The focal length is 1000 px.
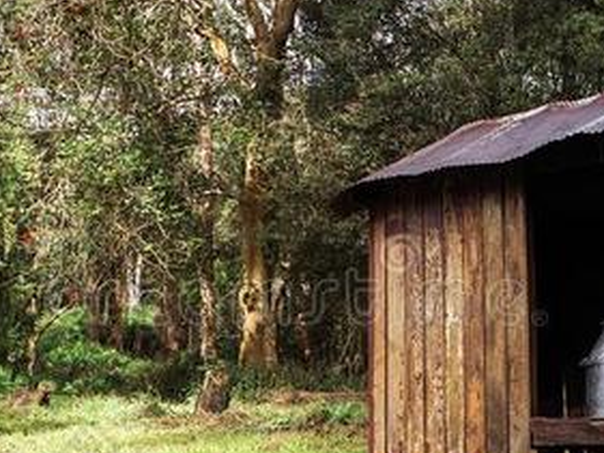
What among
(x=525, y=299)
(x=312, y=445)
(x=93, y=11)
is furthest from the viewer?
(x=93, y=11)

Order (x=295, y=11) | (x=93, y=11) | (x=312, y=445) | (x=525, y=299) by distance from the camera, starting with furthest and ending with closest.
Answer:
(x=295, y=11) > (x=93, y=11) > (x=312, y=445) > (x=525, y=299)

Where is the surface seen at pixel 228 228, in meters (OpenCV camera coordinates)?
(-1.50, 0.05, 20.50)

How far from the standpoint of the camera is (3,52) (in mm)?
18280

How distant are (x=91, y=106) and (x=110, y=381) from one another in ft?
16.0

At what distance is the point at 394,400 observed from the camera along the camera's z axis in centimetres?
654

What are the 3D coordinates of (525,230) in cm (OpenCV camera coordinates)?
(138, 3, 619)

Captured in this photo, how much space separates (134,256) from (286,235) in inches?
114

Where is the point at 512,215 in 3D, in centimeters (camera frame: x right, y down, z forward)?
(131, -6, 624)

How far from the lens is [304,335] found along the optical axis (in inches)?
815

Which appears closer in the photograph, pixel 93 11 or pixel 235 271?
pixel 93 11

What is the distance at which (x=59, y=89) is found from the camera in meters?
16.8

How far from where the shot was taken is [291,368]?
19060 millimetres

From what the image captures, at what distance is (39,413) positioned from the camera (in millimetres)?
13552

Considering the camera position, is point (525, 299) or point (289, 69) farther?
point (289, 69)

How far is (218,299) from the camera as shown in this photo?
20.3 m

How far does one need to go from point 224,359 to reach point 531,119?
13.0m

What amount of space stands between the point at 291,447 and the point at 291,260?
9.47 metres

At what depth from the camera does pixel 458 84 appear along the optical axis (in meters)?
17.6

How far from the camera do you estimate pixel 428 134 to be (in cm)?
1812

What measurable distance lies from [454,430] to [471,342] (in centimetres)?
56

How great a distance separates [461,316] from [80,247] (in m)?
11.4

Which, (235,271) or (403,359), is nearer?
(403,359)
